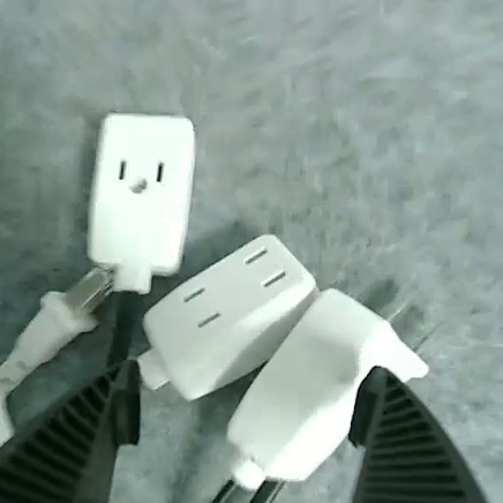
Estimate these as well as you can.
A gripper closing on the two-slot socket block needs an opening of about 0.033 m.
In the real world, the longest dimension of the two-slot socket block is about 0.052 m.
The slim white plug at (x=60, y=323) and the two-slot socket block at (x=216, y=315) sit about 0.048 m from each other.
